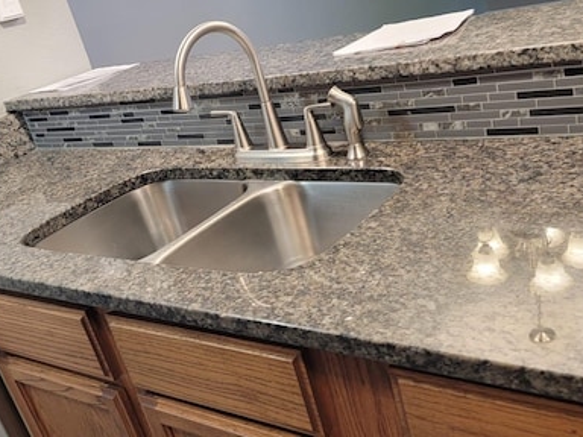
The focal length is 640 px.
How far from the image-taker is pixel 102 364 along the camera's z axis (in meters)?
1.02

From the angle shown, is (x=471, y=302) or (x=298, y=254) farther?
(x=298, y=254)

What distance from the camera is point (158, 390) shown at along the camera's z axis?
95 cm

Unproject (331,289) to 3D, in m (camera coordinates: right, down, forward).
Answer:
(0.05, 0.08, 0.74)

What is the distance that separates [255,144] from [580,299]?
2.82 ft

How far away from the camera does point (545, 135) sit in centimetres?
103

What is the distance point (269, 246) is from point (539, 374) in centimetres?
74

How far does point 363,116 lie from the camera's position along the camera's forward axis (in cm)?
118

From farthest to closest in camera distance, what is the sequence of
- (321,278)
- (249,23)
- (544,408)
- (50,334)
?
(249,23) → (50,334) → (321,278) → (544,408)

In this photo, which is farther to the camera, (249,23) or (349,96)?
(249,23)

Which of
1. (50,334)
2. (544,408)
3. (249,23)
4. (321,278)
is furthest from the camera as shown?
(249,23)

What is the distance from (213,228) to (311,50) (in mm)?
491

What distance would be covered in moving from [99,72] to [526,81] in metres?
1.25

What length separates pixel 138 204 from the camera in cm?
138

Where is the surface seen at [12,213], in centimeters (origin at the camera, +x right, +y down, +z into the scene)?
(-56, -1, 131)

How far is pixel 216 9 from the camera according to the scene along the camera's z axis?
2907 millimetres

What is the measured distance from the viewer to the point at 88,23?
10.5 feet

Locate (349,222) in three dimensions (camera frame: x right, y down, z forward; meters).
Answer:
(0.11, 0.01, 1.15)

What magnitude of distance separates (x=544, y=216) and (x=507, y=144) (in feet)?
0.97

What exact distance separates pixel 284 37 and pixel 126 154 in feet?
5.09

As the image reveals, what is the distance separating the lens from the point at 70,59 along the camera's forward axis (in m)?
1.89

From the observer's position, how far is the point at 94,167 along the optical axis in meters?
1.50

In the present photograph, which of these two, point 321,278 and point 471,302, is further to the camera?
point 321,278
